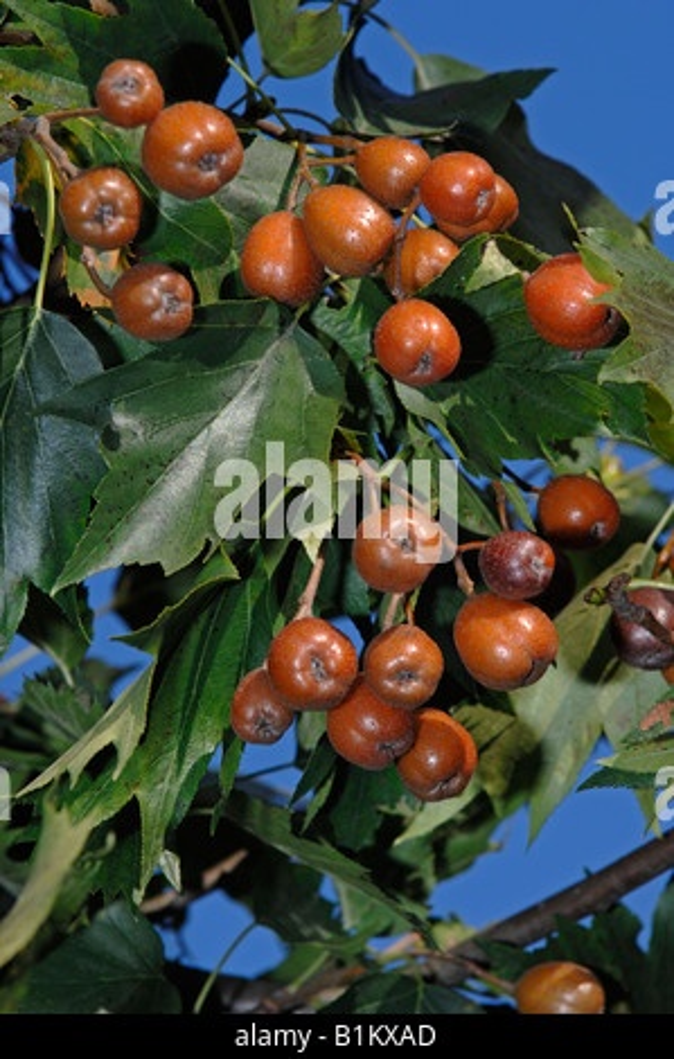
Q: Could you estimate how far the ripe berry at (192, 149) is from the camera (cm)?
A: Looks like 31.3cm.
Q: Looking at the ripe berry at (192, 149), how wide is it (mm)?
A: Somewhere near 15mm.
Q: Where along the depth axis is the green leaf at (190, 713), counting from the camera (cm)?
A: About 35.0cm.
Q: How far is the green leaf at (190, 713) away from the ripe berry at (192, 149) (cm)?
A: The distance is about 9.3cm.
